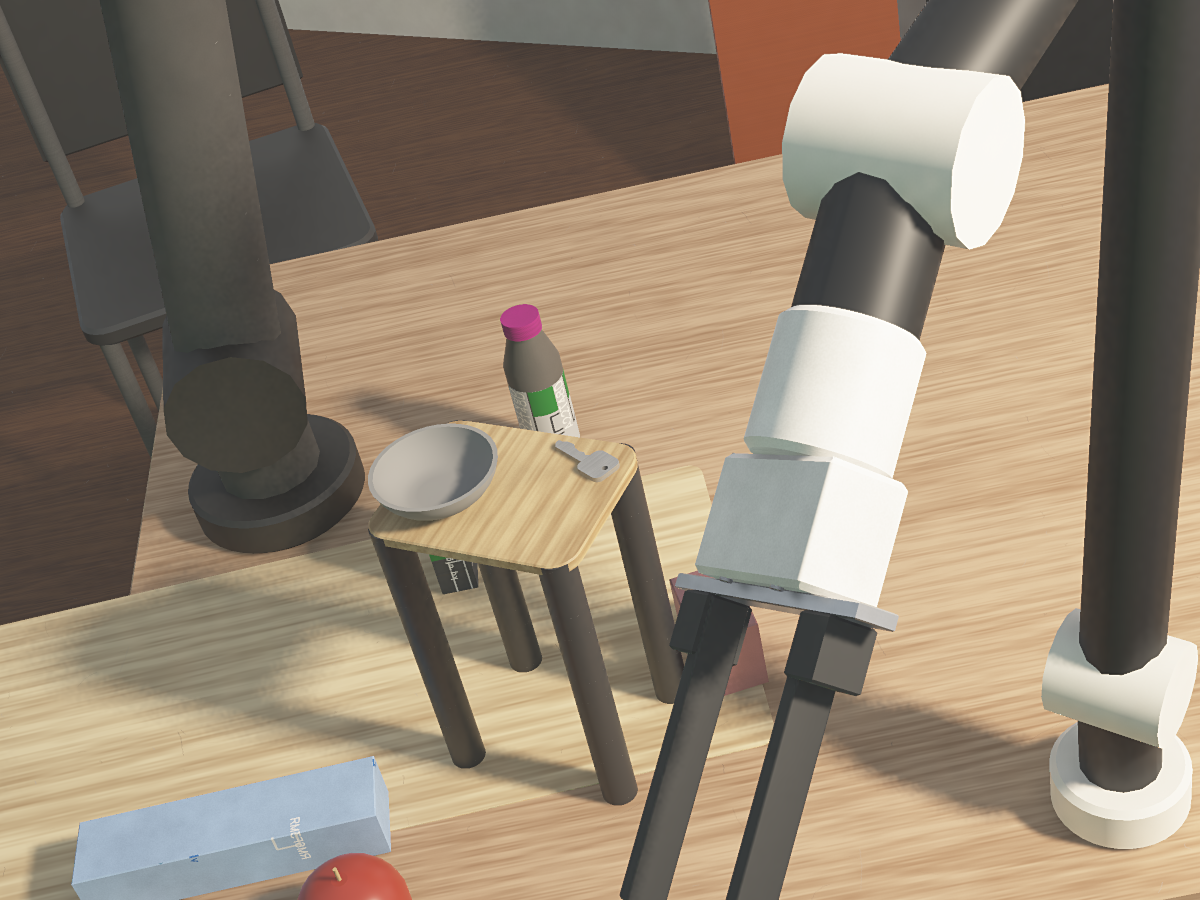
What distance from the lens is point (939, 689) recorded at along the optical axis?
1.18 meters

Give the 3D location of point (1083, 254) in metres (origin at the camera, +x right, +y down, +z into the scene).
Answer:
(0.411, -0.166, 1.513)

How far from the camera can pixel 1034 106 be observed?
170.9 centimetres

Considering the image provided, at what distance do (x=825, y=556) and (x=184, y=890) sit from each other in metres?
0.70

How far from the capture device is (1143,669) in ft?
3.22

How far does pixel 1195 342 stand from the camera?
55.00 inches

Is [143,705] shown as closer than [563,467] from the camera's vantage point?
No

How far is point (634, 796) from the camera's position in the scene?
115.2 centimetres

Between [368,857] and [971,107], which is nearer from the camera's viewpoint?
[971,107]

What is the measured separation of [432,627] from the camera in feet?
3.67

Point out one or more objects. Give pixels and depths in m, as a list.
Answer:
- bowl [434, 471]: 1.098 m
- bottle [536, 374]: 1.359 m

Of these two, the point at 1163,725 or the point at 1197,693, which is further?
the point at 1197,693

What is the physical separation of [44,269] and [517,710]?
264.4 centimetres

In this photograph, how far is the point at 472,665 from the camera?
4.175 feet

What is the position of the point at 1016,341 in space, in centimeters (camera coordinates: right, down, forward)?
(33.7, -8.8, 144.0)

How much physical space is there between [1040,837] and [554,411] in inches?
19.97

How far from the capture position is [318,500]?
1398 millimetres

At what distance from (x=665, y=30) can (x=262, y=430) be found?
2608 mm
